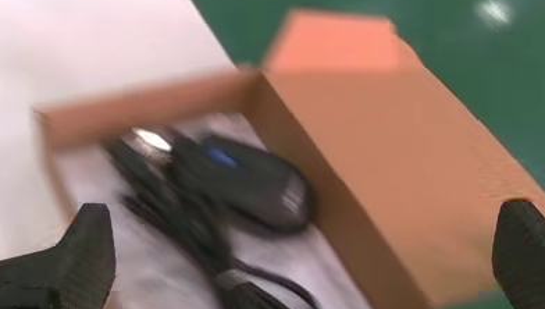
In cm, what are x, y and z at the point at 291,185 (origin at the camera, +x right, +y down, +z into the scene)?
(1.3, 2.1, 40.8)

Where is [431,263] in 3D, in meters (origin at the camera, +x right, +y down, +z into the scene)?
(0.105, 0.072, 0.397)

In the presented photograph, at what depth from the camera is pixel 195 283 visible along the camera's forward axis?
37.4cm

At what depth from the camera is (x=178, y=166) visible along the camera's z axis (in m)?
0.408

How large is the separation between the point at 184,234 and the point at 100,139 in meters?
0.099

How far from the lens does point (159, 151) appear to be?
0.421 metres

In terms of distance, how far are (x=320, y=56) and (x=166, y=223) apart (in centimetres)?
19.6

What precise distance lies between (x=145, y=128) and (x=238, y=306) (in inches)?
6.12

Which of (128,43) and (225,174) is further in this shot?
(128,43)

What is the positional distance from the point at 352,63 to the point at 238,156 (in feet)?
0.526

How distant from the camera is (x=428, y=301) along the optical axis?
37.4cm

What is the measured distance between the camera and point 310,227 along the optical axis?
1.426ft

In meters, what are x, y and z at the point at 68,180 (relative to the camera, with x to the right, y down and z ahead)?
(-0.136, 0.018, 0.405)

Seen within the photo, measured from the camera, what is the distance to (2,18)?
533 millimetres

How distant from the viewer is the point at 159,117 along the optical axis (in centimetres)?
44.1

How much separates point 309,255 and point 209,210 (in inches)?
3.10

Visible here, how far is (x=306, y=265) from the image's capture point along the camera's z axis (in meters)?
0.414

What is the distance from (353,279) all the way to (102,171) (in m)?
0.189

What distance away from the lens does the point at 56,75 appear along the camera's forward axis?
19.73 inches

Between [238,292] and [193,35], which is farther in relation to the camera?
[193,35]
